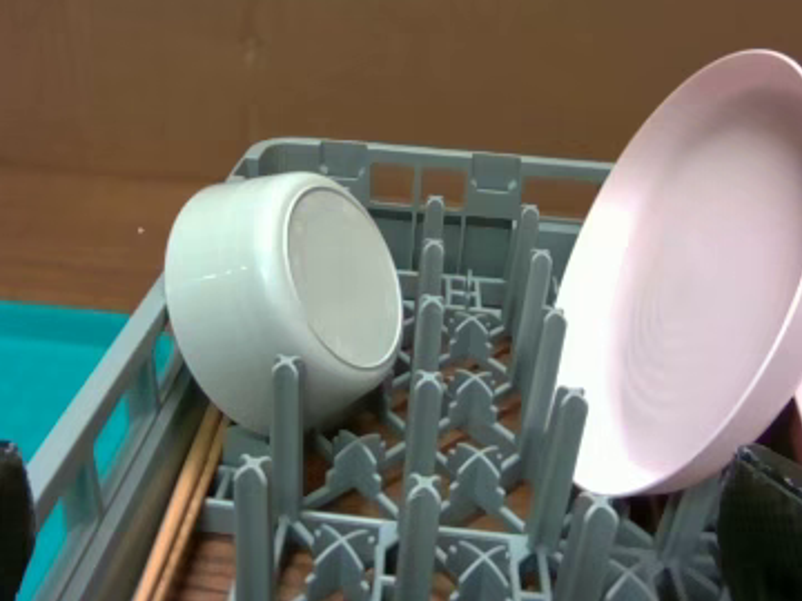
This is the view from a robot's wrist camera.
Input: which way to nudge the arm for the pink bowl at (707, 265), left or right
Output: Relative to the gripper, the pink bowl at (707, 265) is on the right.
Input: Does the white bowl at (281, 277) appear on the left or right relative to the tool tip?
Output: The white bowl at (281, 277) lies to the gripper's left.
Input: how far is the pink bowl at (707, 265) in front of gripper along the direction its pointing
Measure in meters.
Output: In the pointing direction, the distance still to close between the jaws and the pink bowl at (707, 265) is 0.184 m.
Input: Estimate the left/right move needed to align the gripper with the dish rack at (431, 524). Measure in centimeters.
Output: To line the gripper up with the dish rack at (431, 524), it needs to move 1.6 cm right.
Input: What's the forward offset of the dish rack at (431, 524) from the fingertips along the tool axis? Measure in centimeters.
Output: Along where the gripper points, the separation between its tips and the dish rack at (431, 524) is 7.9 cm.
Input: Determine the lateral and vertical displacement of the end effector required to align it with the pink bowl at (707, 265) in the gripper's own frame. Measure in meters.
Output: To center the pink bowl at (707, 265) on the tool axis, the gripper moves 0.133 m right and 0.066 m down.
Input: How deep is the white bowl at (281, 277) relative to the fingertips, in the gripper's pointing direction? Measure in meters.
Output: Measured along the approach axis, the fingertips are short of the white bowl at (281, 277) by 0.164 m.
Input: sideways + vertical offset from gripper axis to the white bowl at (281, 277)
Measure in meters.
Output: To line the gripper up with the white bowl at (281, 277) in its own frame, it should move 0.035 m left and 0.061 m down.
